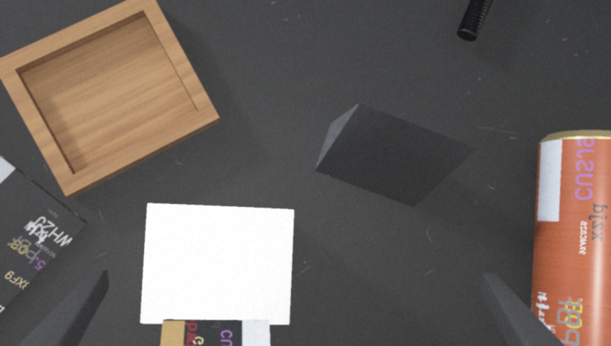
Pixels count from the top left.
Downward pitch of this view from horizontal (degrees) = 79
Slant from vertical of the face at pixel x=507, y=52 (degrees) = 90
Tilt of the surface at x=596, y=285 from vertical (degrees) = 65
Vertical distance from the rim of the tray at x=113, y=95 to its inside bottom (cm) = 1.0
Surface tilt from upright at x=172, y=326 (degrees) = 54
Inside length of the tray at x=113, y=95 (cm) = 6.7
